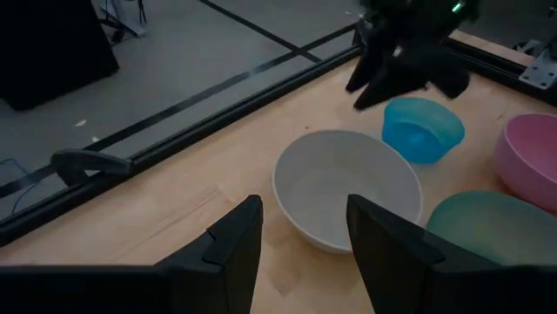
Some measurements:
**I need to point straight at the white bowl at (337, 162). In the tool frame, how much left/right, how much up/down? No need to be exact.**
7 centimetres to the right, then 9 centimetres down

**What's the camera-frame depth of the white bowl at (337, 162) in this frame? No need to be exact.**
41 centimetres

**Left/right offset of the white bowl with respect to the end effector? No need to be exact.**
7 centimetres to the right

